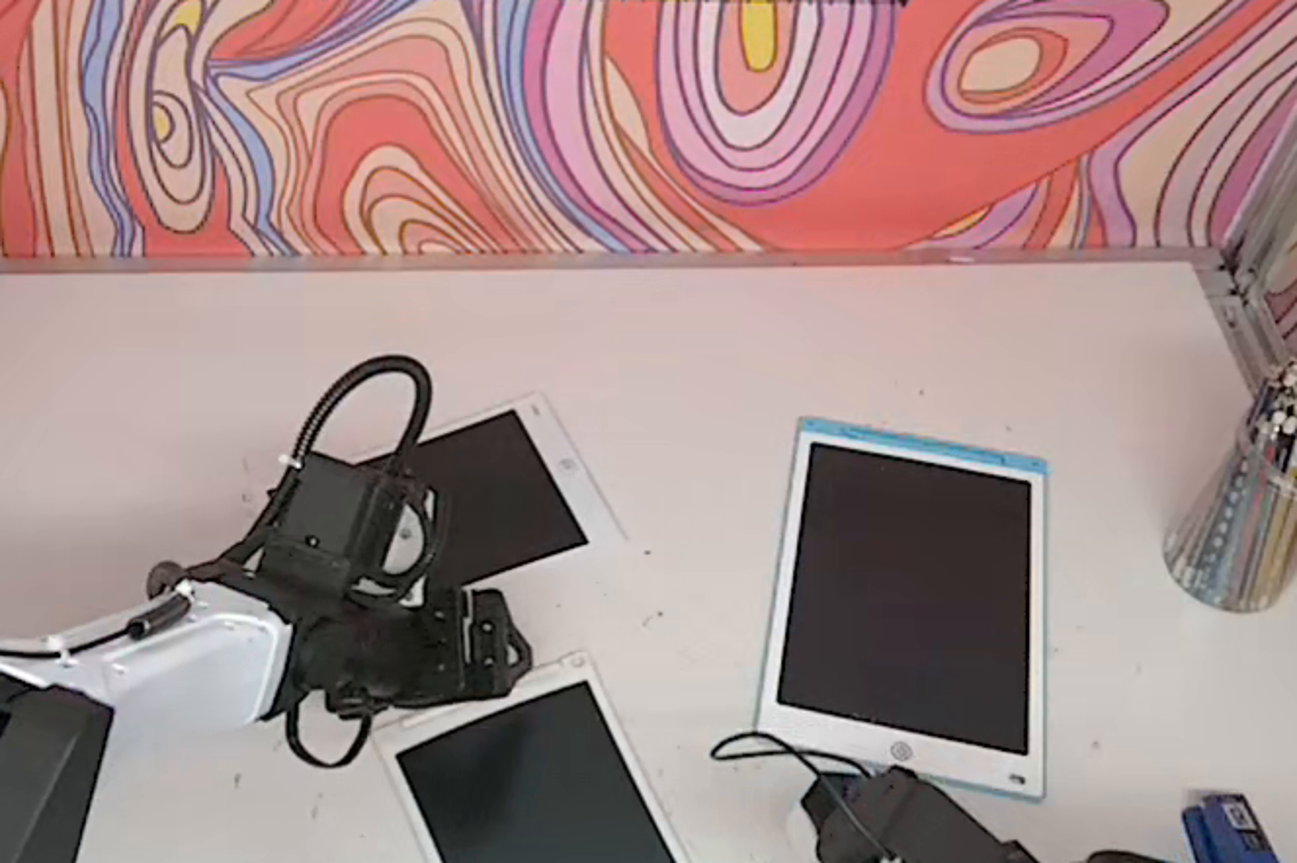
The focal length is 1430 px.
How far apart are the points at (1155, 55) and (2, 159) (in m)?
0.931
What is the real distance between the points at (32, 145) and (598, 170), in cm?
46.7
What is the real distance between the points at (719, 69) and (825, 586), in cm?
41.5
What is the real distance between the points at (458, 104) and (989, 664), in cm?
58.5
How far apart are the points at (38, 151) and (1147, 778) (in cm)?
95.6
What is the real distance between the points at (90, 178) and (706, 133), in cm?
51.4
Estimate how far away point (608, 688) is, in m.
0.972
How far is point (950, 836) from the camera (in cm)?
64.7
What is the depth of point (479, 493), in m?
1.077
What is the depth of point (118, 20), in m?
1.089
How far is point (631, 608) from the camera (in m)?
1.020
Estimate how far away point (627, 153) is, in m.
1.192
